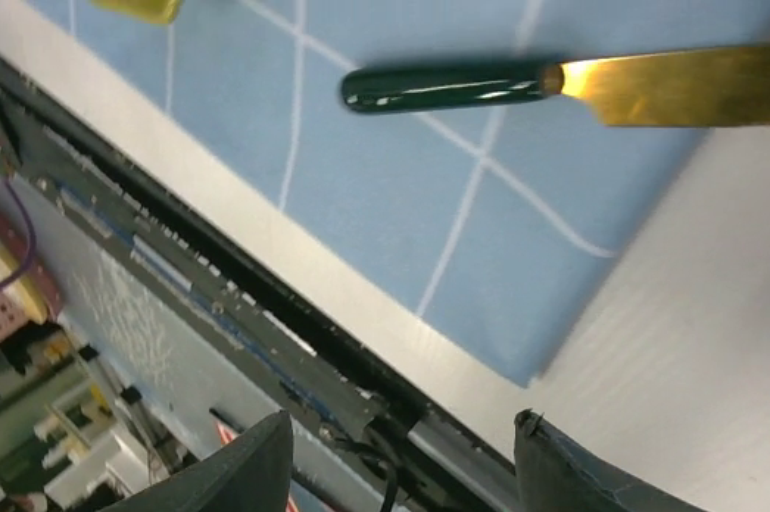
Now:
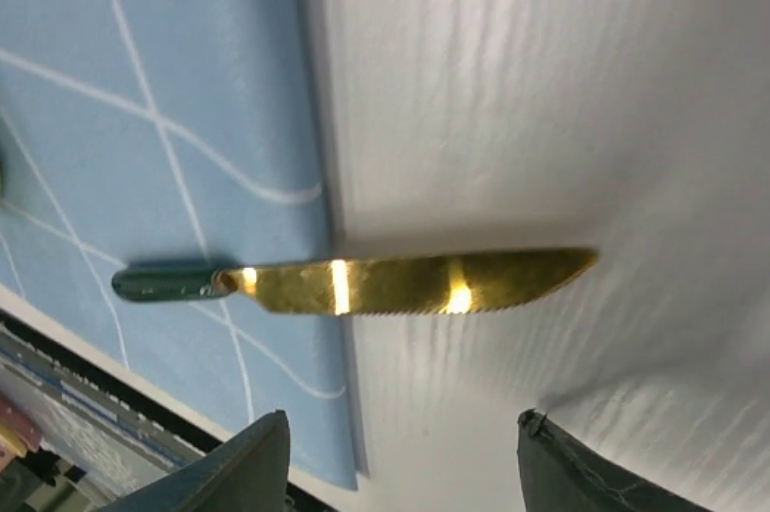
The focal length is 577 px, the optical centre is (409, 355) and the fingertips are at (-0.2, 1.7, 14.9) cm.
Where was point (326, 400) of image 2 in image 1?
[596, 259]
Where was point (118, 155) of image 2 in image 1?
out of view
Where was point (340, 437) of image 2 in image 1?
[565, 314]
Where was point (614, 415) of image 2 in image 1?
out of view
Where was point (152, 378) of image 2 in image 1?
[312, 225]
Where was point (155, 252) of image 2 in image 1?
[423, 44]
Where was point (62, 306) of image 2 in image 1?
[218, 125]
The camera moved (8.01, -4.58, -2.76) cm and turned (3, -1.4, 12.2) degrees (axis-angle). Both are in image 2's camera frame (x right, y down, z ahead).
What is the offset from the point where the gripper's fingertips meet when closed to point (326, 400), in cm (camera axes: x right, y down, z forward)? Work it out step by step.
Match in image 1: (596, 259)
Lens distortion: small
With the camera's turn undone = (596, 259) rotated by (-3, 1.4, -12.2) degrees = (588, 250)
Disparity in x = 588 - 326 = 262 px
Pixels from centre = 588 - 409 = 179 px
Depth = (focal length * move right - pixels from centre * move ahead) / disparity = (577 * 8.01 - 179 * (-2.76)) / 262 = (4621.77 - (-494.04)) / 262 = 5115.81 / 262 = 19.5 cm
Right of the camera = (x - centre x) * depth / focal length = (326 - 409) * 19.5 / 577 = -2.8 cm
Down from the camera = (y - centre y) * depth / focal length = (400 - 355) * 19.5 / 577 = 1.5 cm
Offset = (right, down, depth) - fingertips = (-2.8, 1.5, 19.5) - (-0.2, 1.7, 14.9) = (-2.6, -0.2, 4.6) cm
Between the fingers? no
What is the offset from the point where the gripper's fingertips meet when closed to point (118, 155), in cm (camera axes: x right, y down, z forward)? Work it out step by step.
Match in image 1: out of view, so can't triangulate
Depth ~ 16.6 cm
Right of the camera = (x - centre x) * depth / focal length = (118 - 409) * 16.6 / 577 = -8.4 cm
Down from the camera = (y - centre y) * depth / focal length = (155 - 355) * 16.6 / 577 = -5.8 cm
Offset = (right, down, depth) - fingertips = (-8.4, -5.8, 16.6) - (-0.2, 1.7, 14.9) = (-8.2, -7.5, 1.7) cm
Between the fingers? no
